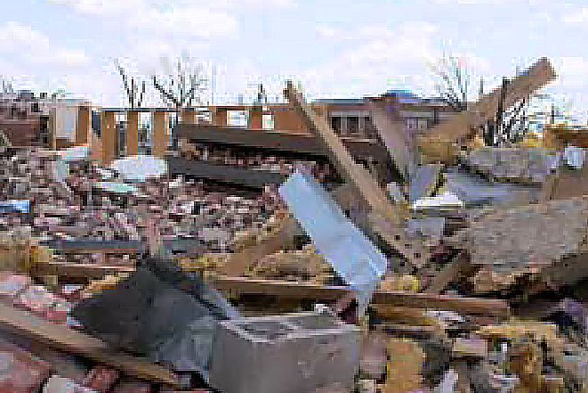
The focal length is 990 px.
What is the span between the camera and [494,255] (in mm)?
7553

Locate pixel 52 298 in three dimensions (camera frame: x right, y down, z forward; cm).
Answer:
(-137, 58, 563)

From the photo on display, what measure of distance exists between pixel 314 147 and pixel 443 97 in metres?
19.1

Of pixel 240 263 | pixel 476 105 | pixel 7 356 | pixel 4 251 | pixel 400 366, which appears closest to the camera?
pixel 7 356

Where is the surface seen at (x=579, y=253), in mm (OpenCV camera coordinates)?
(2046, 409, 7055)

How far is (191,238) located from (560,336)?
5094 mm

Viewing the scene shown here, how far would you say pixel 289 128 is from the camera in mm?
14977

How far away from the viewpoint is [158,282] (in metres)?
5.00

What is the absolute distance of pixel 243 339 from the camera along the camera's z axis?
4662mm

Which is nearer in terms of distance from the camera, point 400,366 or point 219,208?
point 400,366

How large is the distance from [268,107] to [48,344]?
998 centimetres

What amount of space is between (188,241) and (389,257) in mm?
2832

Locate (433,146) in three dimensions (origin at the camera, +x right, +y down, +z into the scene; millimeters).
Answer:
(1479, -522, 10531)

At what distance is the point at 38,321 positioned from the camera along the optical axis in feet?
16.3

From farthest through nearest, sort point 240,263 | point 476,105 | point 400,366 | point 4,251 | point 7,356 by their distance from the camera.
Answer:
point 476,105
point 240,263
point 4,251
point 400,366
point 7,356

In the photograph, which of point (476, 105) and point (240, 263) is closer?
point (240, 263)

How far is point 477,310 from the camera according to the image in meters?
6.53

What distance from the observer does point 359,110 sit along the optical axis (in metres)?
21.8

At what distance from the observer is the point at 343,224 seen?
700 centimetres

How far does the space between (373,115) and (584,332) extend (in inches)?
165

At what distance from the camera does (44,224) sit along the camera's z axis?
1190 cm

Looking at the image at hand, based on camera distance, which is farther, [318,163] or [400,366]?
[318,163]

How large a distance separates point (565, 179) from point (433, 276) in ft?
7.08
